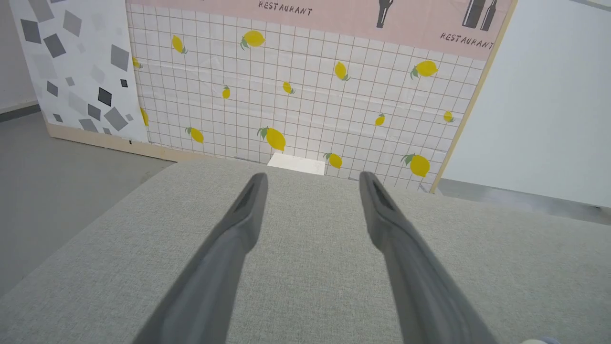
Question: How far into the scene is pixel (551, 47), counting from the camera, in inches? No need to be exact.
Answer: Roughly 33 inches.

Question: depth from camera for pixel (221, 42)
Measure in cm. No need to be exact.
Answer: Around 81 centimeters.

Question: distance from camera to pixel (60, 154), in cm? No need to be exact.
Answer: Estimated at 105 centimeters.

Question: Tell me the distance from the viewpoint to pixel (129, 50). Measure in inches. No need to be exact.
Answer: Maybe 34 inches.

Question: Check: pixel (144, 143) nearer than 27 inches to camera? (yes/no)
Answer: no

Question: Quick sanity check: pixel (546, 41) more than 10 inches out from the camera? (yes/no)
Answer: yes

